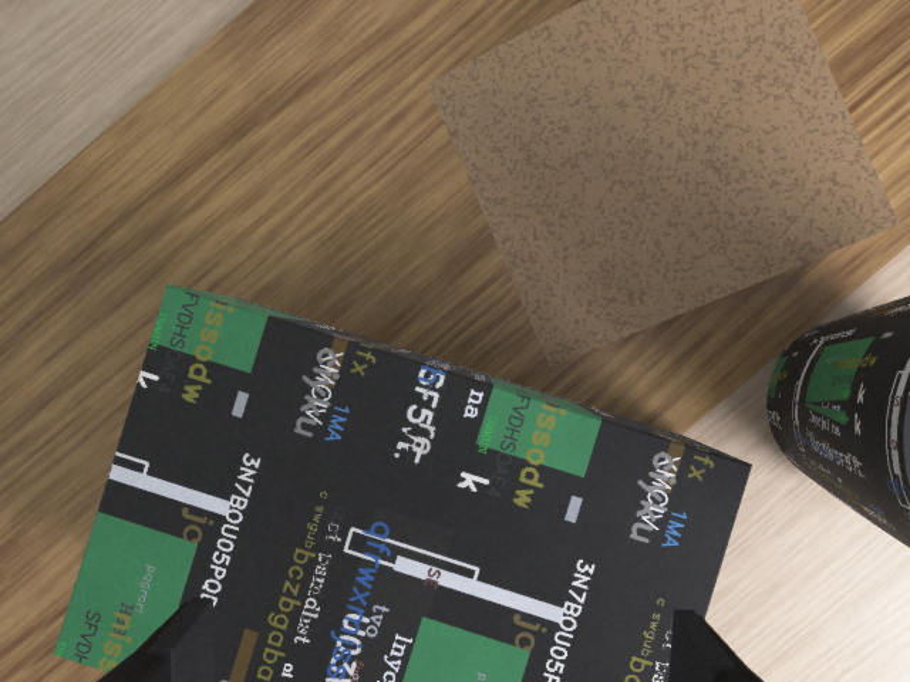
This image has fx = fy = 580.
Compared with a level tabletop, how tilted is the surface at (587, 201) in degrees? 10°
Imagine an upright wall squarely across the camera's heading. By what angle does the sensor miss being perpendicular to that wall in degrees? 2°
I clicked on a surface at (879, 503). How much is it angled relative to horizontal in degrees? 84°
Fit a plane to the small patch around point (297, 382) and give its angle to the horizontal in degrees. 0°
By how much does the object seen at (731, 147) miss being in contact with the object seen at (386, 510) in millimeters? 10 millimetres
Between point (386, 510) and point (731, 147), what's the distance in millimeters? 177 millimetres
